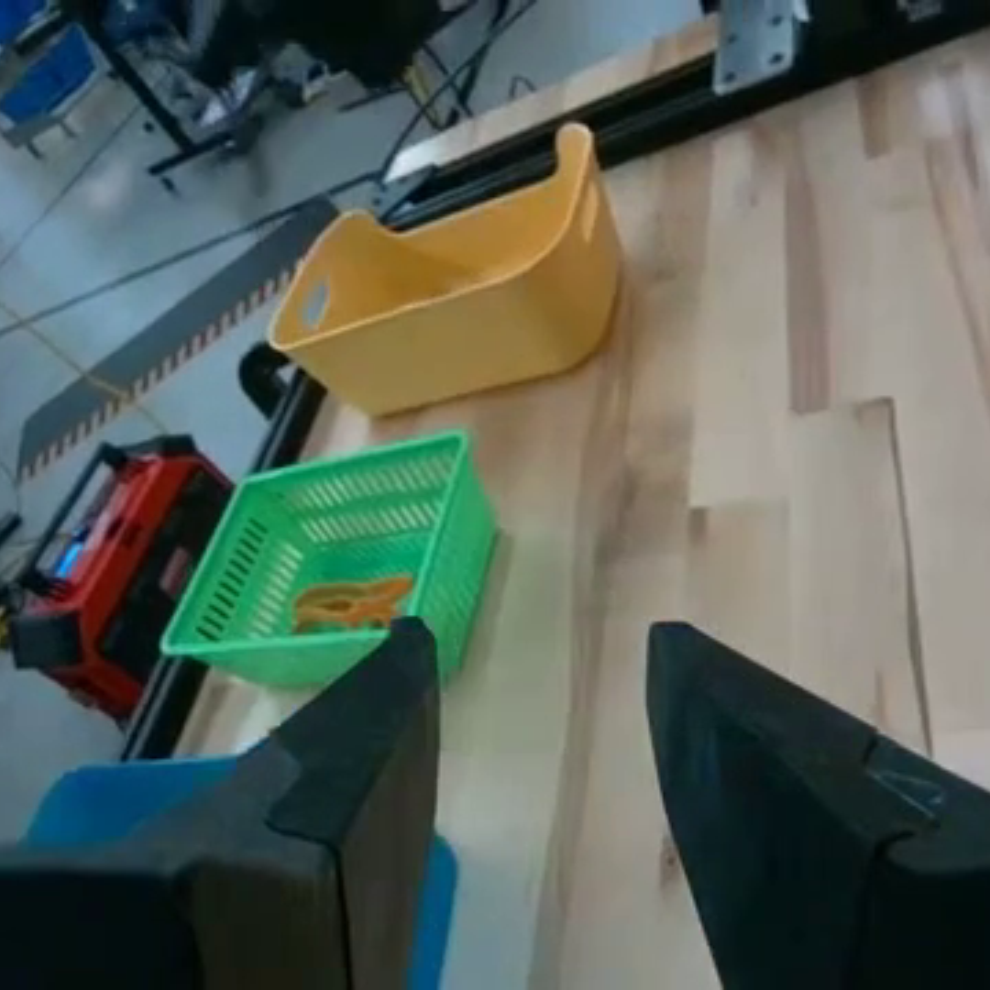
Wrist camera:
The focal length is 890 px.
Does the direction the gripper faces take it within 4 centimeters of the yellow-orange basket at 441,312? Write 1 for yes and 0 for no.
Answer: 1
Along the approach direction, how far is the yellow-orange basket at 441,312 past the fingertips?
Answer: 377 millimeters
